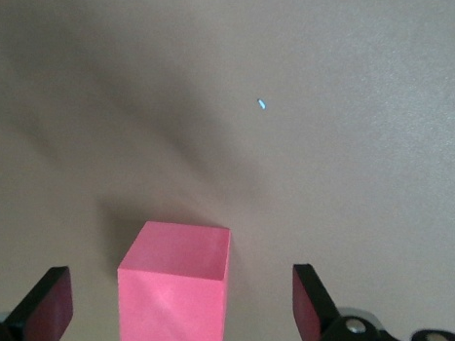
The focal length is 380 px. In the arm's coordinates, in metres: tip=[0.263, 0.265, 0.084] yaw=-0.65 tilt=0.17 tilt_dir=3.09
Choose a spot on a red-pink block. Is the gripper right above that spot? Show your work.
Red-pink block: pixel (173, 267)
Going straight down, the gripper lands at: (209, 195)
Gap right in the picture ≈ -0.013 m
Gap up in the picture ≈ -0.020 m
Picture right, in the arm's axes = (cos(yaw), sin(yaw)) = (cos(-0.65), sin(-0.65)) = (0.796, -0.605)
Picture up, in the arm's axes = (-sin(yaw), cos(yaw)) = (0.605, 0.796)
Move = gap right · picture right + gap up · picture up = -0.013 · (0.796, -0.605) + (-0.020) · (0.605, 0.796) = (-0.022, -0.008) m
Target = tip + move = (0.263, 0.265) + (-0.022, -0.008) = (0.241, 0.257) m
Distance to move = √((-0.022)² + (-0.008)²) = 0.023 m
Lined up (within 0.02 m)? 0.023 ≥ 0.02, so no
